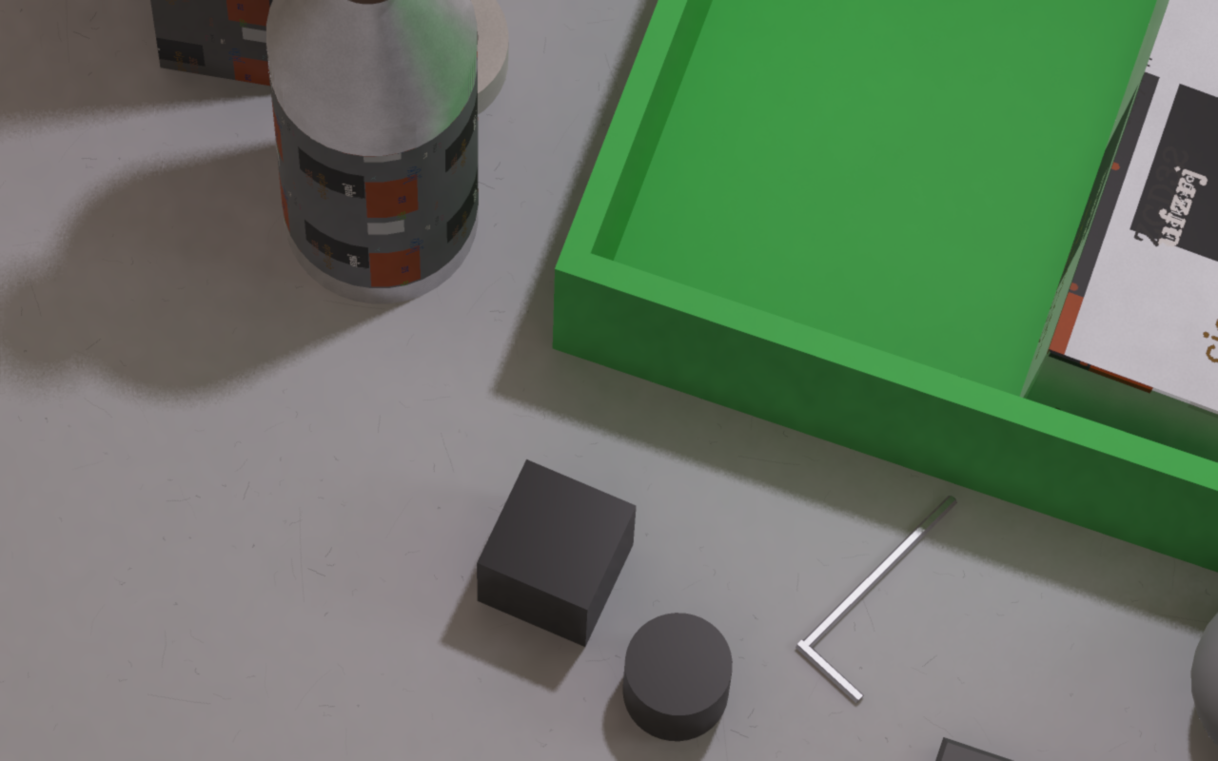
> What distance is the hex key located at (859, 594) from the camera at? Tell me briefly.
Close to 1.79 metres.
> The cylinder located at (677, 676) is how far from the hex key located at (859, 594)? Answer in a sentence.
I'd say 0.08 metres.
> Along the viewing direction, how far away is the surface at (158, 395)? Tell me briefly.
1.82 metres.
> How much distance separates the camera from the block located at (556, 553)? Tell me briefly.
Roughly 1.75 metres.
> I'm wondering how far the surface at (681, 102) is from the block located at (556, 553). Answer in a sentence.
I'd say 0.19 metres.
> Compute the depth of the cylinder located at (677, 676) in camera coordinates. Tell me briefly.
Somewhere near 1.75 metres.
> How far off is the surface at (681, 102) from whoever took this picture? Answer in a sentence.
The surface at (681, 102) sits about 1.86 metres away.
